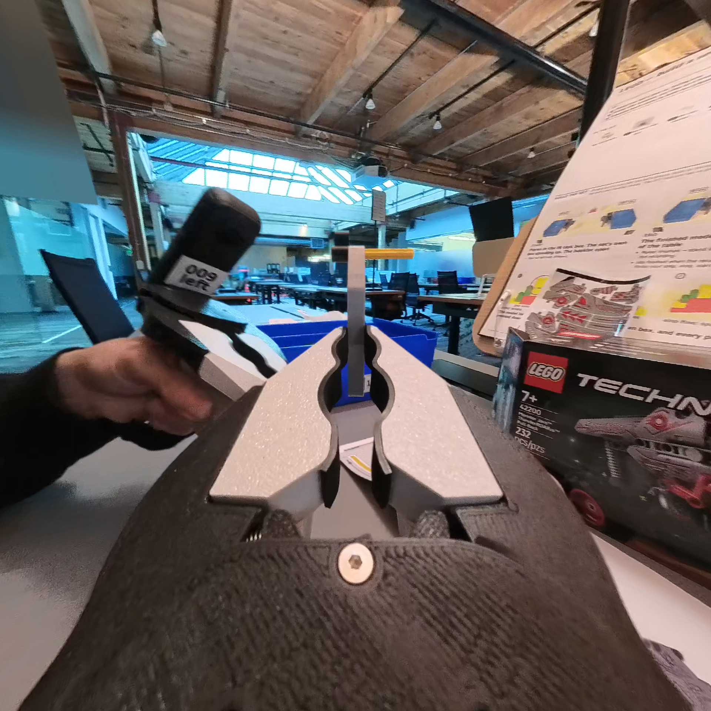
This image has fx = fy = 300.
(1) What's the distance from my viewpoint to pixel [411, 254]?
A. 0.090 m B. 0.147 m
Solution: B.
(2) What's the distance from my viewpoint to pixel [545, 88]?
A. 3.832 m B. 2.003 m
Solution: A.
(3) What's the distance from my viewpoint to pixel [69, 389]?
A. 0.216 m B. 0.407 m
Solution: A.
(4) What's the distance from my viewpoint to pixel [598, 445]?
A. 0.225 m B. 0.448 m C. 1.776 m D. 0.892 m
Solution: A.
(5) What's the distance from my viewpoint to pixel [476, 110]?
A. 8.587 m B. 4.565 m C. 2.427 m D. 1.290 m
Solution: B.
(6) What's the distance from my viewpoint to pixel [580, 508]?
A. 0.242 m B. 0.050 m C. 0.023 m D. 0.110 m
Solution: A.
